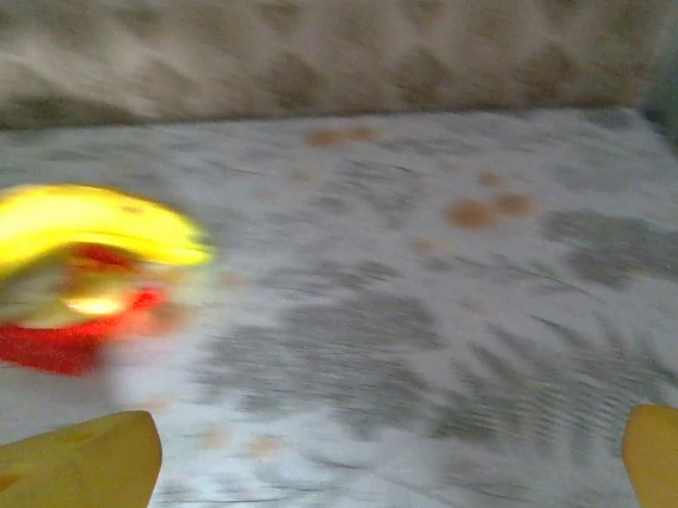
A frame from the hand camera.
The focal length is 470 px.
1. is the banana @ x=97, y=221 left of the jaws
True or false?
true
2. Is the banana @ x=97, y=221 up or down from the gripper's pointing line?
In the end effector's frame, pointing straight at the banana @ x=97, y=221 requires the gripper to move down.
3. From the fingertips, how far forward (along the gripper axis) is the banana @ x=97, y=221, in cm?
The gripper's remaining advance to be level with the banana @ x=97, y=221 is 22.5 centimeters.
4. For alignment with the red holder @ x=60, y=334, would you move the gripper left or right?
Relative to the end effector, the red holder @ x=60, y=334 falls on the left.
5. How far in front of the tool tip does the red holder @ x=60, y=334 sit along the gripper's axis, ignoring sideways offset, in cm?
The approach-axis offset between the TCP and the red holder @ x=60, y=334 is 15.0 centimeters.
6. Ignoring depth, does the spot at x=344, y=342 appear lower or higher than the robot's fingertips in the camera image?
The spot at x=344, y=342 is higher in the camera image.
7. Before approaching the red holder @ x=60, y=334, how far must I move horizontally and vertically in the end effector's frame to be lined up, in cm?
The alignment correction needed for the red holder @ x=60, y=334 in gripper coordinates is 18.4 centimeters to the left and 7.9 centimeters down.
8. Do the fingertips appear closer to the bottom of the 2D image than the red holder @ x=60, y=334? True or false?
True.
